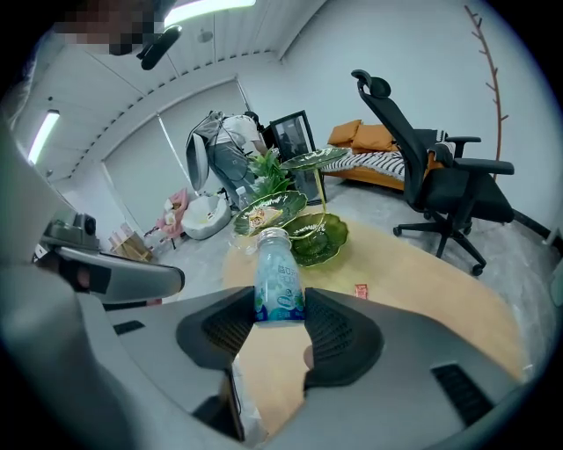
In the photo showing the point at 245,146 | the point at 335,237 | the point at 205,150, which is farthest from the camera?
the point at 245,146

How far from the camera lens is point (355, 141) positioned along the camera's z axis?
1.455 metres

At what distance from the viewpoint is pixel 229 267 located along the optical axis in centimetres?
48.2

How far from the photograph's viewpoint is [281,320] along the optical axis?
79 millimetres

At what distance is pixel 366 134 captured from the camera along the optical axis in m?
1.331

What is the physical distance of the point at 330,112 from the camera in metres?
1.788

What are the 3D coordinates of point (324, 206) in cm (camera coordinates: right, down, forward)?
(13.2, -4.7, 38.3)

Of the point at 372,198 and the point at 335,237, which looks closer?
the point at 335,237

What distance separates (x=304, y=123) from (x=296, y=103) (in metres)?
1.897

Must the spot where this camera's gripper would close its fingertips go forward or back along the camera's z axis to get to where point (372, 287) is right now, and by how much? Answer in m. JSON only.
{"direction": "forward", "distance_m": 0.137}

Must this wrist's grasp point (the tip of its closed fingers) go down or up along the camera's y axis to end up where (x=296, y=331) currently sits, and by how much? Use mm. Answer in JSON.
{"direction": "down", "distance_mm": 174}

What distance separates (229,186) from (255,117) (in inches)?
33.73

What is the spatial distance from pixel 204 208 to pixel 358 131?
2.771m

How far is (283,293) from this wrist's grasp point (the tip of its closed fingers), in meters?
0.021

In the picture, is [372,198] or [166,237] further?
[166,237]

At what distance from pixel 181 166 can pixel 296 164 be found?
3044 millimetres

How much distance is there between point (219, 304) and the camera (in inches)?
2.48

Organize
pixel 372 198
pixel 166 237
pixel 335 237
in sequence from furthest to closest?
pixel 166 237 → pixel 372 198 → pixel 335 237

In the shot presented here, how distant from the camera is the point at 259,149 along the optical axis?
1.213m

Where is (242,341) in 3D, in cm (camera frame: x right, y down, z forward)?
(-2.7, 8.4, 7.3)

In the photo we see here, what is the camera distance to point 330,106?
170.7cm

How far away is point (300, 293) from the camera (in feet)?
0.313

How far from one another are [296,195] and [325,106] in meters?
2.499

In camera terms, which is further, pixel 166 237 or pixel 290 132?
pixel 166 237

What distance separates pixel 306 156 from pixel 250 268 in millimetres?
404

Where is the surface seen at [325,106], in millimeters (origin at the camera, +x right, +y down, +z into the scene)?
(778, -2010, 1790)

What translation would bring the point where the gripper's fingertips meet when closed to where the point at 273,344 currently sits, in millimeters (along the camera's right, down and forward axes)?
(-7, 200, 113)
